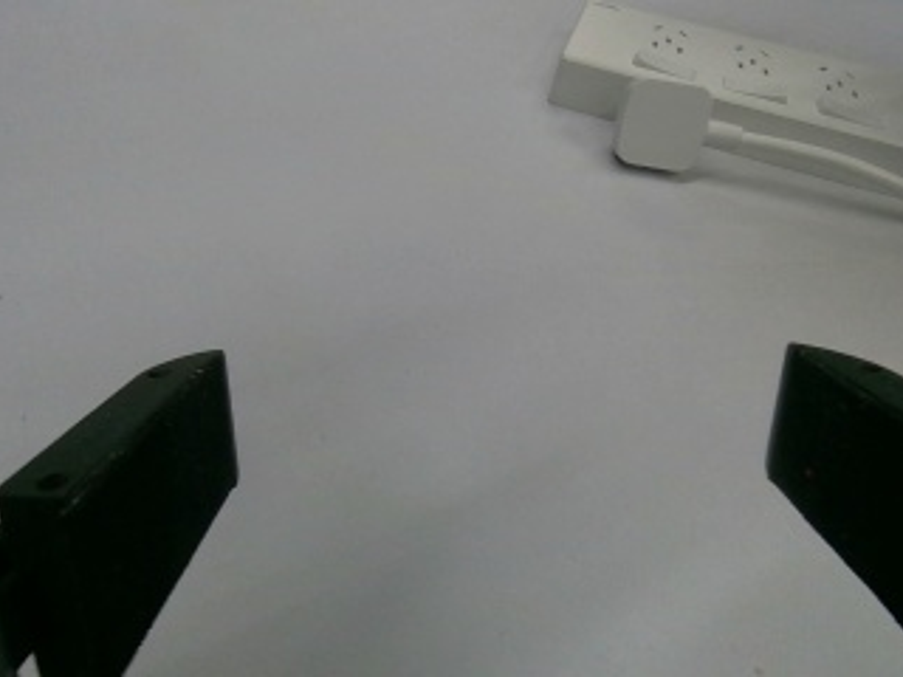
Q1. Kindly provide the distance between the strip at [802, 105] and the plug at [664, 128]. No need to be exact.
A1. 8 centimeters.

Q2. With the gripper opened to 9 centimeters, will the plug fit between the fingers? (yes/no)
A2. Yes.

